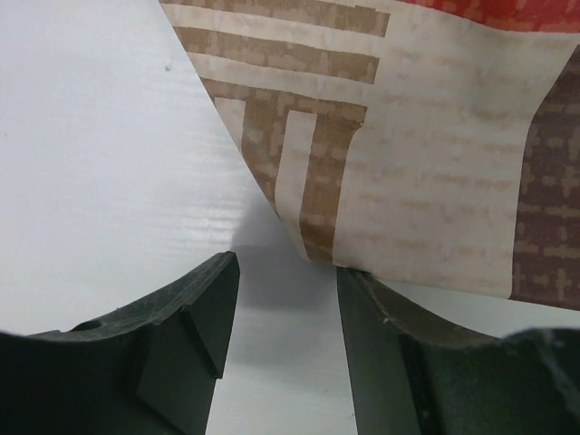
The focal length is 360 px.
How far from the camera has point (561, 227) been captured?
133 millimetres

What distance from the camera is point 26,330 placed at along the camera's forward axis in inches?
7.21

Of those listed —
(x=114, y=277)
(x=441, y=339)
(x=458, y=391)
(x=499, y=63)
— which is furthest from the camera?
(x=114, y=277)

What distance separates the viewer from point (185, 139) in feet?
0.48

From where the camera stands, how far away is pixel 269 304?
0.16 metres

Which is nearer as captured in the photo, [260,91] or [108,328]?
[108,328]

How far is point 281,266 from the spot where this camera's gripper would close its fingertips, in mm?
7

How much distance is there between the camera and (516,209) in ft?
0.44

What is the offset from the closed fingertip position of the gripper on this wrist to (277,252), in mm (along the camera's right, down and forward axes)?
(0, -2, 3)

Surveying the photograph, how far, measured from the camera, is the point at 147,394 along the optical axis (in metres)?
0.07

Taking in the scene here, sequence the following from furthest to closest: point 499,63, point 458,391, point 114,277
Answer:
point 114,277, point 499,63, point 458,391

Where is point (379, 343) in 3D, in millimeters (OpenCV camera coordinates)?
(18, 25, 70)

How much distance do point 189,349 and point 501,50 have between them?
13.9 cm

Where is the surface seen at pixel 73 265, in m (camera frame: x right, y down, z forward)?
(-0.101, 0.022, 0.168)

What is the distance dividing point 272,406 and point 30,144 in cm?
16.4

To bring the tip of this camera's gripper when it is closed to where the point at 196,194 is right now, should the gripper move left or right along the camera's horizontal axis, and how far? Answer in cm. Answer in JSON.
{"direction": "left", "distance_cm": 3.4}

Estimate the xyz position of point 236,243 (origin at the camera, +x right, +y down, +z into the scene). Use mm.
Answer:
(-22, 11, 154)

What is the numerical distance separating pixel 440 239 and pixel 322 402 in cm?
9.7

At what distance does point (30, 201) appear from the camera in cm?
16.3

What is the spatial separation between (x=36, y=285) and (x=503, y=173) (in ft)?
0.70

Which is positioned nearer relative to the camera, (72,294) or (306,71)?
(306,71)

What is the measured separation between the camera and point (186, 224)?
15.5 centimetres

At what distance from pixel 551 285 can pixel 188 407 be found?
139 millimetres

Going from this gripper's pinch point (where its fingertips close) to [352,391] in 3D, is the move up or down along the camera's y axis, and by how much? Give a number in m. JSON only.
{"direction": "down", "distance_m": 0.035}

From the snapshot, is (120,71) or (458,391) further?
(120,71)

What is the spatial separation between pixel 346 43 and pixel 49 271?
16.7cm

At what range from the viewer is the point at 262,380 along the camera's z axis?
0.17m
